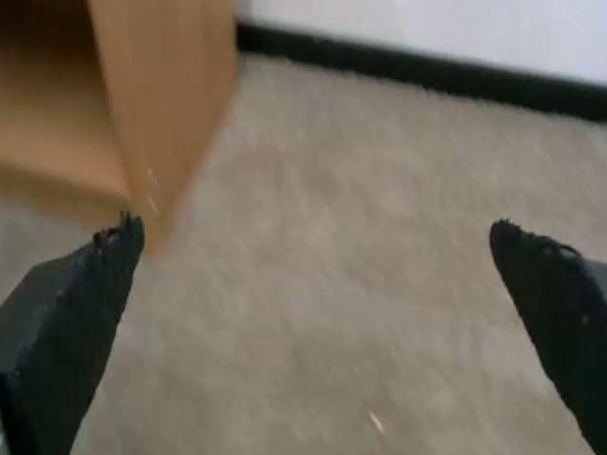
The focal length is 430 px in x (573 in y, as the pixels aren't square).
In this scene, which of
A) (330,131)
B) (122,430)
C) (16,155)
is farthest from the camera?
(330,131)

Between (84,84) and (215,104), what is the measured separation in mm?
178

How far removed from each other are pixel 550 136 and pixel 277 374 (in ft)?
1.772

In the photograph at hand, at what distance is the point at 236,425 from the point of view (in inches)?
15.39

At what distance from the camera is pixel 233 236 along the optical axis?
0.526m

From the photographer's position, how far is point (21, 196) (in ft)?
1.656

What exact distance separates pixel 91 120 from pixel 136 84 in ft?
0.462

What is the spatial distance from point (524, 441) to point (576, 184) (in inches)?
13.87

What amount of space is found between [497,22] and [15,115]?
2.241 ft

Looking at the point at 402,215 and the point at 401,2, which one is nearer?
the point at 402,215

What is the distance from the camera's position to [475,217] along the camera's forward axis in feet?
1.887

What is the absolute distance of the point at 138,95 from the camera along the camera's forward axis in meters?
0.428

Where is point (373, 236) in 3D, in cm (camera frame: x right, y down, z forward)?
(8.6, 0.9, 54.3)

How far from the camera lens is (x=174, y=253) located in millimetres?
502

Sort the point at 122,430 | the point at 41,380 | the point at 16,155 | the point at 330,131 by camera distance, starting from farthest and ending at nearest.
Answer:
1. the point at 330,131
2. the point at 16,155
3. the point at 122,430
4. the point at 41,380

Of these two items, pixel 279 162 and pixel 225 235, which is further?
pixel 279 162

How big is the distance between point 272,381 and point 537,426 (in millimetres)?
255

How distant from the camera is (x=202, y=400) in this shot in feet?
1.316

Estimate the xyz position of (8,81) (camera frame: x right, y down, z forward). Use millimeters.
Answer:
(-400, -148, 560)

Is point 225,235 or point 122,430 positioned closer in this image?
point 122,430

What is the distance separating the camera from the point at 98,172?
0.469 m

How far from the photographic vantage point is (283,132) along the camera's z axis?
0.653 metres

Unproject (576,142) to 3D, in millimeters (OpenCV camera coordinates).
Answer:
(426, -100, 689)
